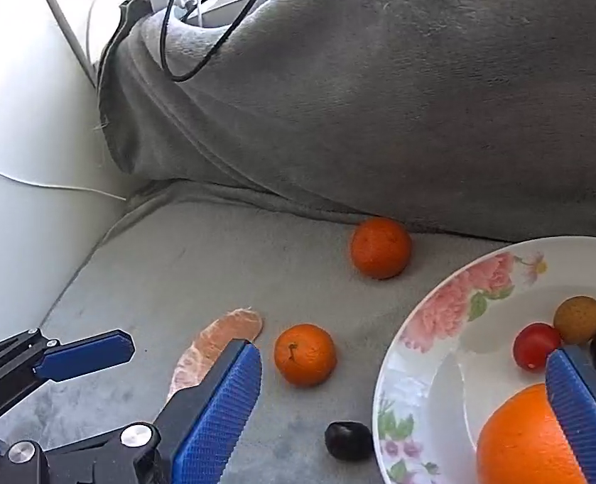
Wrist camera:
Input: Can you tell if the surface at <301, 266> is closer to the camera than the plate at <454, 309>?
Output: No
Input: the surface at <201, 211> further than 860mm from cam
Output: No
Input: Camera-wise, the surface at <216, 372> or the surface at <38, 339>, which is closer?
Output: The surface at <216, 372>
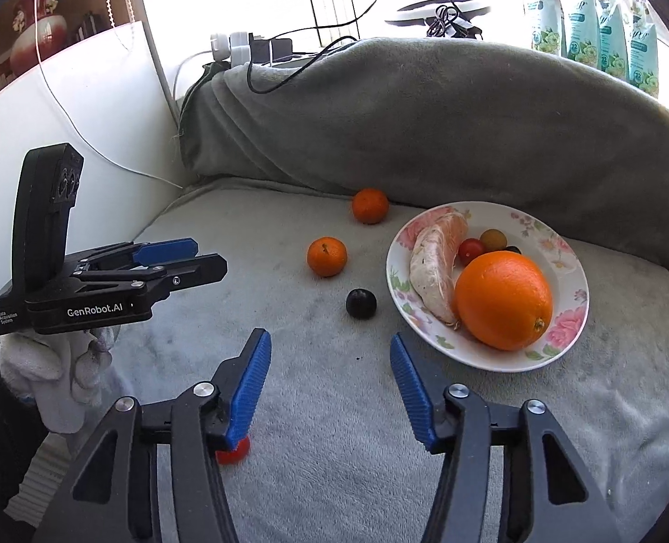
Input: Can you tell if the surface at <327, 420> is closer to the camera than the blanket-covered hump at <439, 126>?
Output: Yes
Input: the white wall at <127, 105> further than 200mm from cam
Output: Yes
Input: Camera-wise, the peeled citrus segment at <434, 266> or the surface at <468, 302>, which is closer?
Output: The surface at <468, 302>
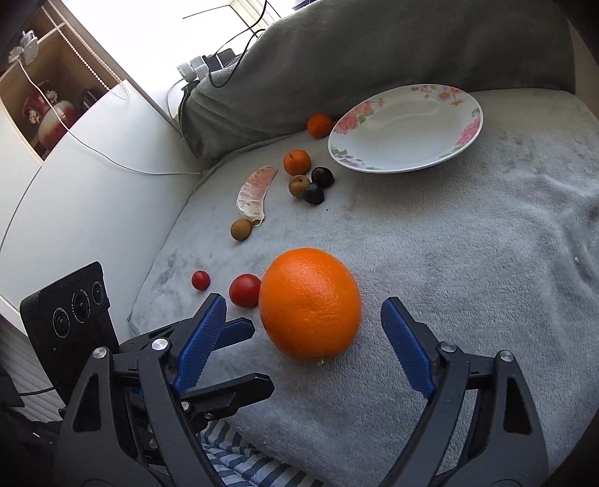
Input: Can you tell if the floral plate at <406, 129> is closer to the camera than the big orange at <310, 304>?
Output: No
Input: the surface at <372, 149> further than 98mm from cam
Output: Yes
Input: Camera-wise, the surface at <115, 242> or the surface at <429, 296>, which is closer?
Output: The surface at <429, 296>
